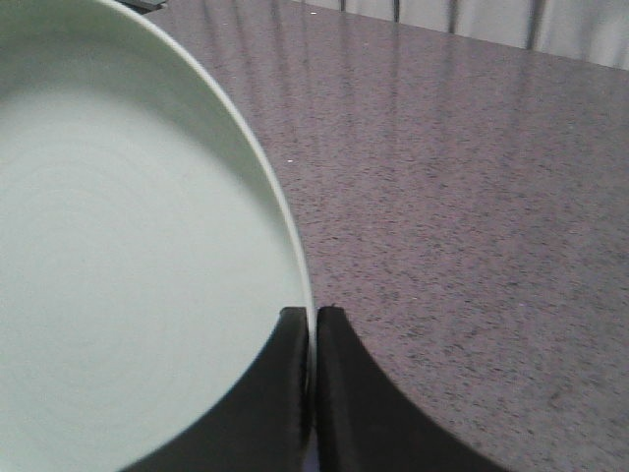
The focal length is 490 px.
(1) Depth estimate for the plate at x=128, y=246, please. Use cm.
Solution: 14.7
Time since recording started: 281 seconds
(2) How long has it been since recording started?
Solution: 281 seconds
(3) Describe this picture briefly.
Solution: A pale, round, plate-like object is seen up close at the left, with dark gripper fingers at the bottom and a speckled brownish countertop behind.
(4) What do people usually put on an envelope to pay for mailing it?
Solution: A postage stamp
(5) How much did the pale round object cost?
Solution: The photo can't show that.
(6) What distance separates the spot at x=274, y=286 from the camera, in cm?
Solution: 13.6
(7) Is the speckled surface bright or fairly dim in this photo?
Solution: It looks fairly dim and muted.
